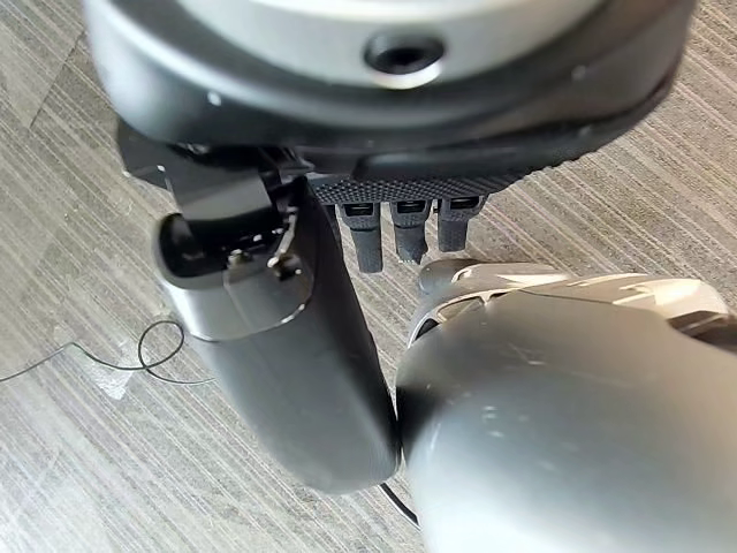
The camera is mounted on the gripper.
Input: the depth at the surface at (x=126, y=537)? A rough figure will do.
Output: 679 mm
Input: Depth reading at the surface at (x=394, y=171)? A rough figure will do.
Output: 68 mm
Input: The surface at (x=720, y=431) is how far from the camera? A rough figure will do.
Output: 74 mm
Input: Tell me the distance from the viewpoint to the surface at (x=618, y=301). A rough figure will do.
Output: 138 mm
Input: Depth reading at the surface at (x=561, y=143)? A rough figure will do.
Output: 61 mm
Input: In this image, is the surface at (x=329, y=354) over 40 mm away from the camera?
Output: yes
Input: The surface at (x=189, y=440) closer than 400 mm to the lens?
Output: no
Input: How far is the surface at (x=126, y=537) located from the surface at (x=189, y=440)? A rough figure will do.
Output: 267 mm
